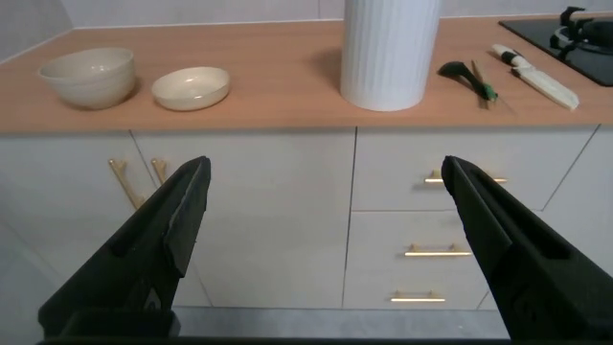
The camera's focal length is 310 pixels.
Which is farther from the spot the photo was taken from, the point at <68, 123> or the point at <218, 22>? The point at <218, 22>.
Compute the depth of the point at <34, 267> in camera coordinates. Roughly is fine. 30 inches.
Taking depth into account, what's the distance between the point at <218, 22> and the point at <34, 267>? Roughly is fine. 32 inches.
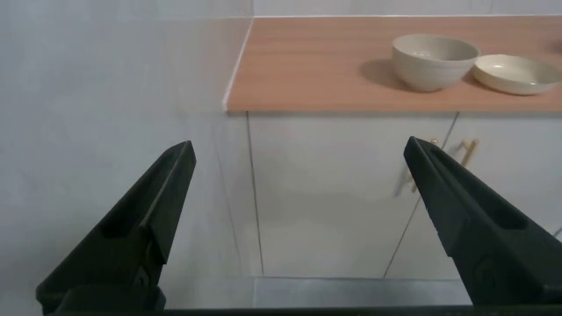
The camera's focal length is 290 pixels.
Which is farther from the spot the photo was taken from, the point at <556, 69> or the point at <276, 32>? The point at <276, 32>.
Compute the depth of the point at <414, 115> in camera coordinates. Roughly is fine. 19 inches.
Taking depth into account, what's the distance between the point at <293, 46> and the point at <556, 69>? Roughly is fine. 20 inches.
